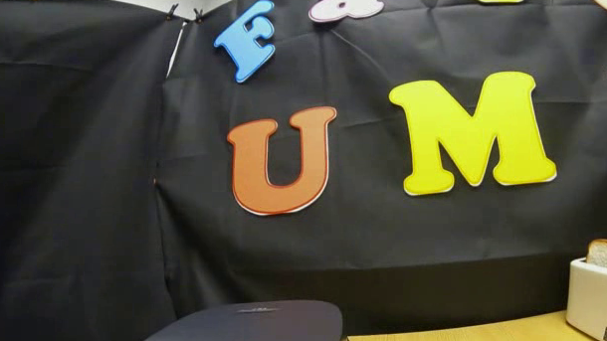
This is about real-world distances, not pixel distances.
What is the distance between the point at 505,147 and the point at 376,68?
364 mm

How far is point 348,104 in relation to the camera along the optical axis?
740 millimetres

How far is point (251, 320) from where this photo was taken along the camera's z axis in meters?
0.301

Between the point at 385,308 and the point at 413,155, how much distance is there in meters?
0.384

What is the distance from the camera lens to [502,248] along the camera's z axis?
1.706 ft

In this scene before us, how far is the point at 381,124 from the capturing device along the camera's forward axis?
684 millimetres

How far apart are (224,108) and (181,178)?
26.1 centimetres

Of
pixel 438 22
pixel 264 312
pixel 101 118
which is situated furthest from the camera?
pixel 101 118

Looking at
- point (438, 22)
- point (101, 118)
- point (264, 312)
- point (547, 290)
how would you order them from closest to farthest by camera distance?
point (264, 312) → point (547, 290) → point (438, 22) → point (101, 118)

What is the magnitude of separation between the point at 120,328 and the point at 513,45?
1.303m

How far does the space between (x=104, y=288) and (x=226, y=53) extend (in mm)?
892

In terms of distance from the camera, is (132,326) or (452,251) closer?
(452,251)

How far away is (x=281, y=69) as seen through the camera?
86.7 centimetres

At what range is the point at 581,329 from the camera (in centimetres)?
33.6

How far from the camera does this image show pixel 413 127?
2.112ft

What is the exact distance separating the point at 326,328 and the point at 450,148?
0.494 m

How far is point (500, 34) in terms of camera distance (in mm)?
585

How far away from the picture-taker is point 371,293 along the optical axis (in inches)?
24.15

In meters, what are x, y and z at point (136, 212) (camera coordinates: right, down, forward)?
(-0.500, 0.112, 0.842)

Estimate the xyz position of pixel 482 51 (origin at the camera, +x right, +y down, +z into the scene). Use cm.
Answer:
(38.2, -33.7, 59.7)

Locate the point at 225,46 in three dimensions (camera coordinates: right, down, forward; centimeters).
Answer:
(-27.8, -49.4, 99.3)

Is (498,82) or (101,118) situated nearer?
(498,82)

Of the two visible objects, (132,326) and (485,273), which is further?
(132,326)
